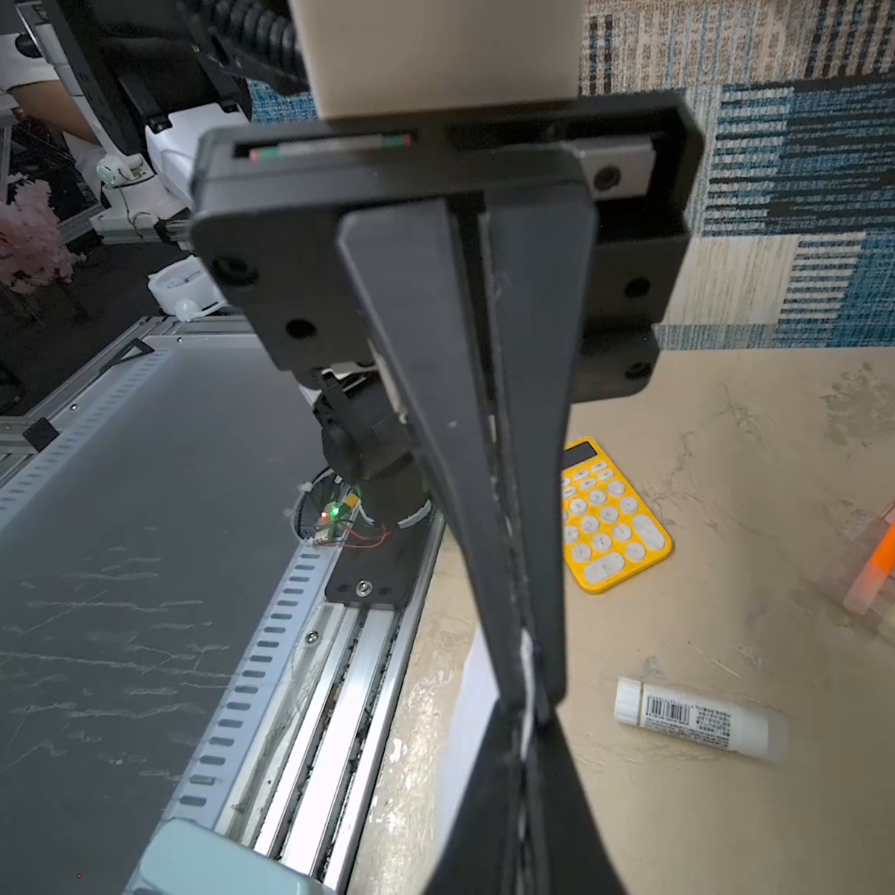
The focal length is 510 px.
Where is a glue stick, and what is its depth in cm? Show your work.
Location: (751, 732)
Endpoints: (616, 696), (787, 740)
Apparent size = √((787 − 616)² + (740 − 696)²) = 177 px
True size ≈ 10.9 cm
Depth = focal length × true size ÷ apparent size = 510 × 10.9 ÷ 177 = 31.4 cm
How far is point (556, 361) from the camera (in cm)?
8.4
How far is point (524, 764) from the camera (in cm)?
7.5
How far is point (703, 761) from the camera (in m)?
0.310
